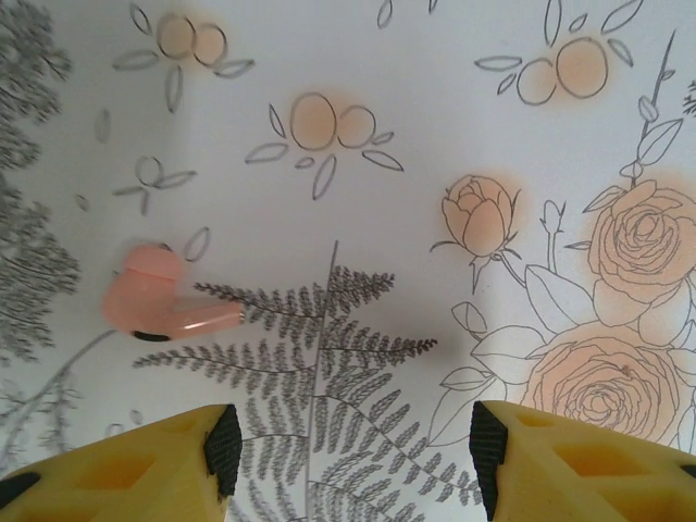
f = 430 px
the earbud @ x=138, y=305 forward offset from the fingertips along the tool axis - 14 millimeters
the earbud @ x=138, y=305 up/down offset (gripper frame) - up 22 millimeters
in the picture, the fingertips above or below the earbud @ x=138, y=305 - below
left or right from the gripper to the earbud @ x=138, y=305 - left
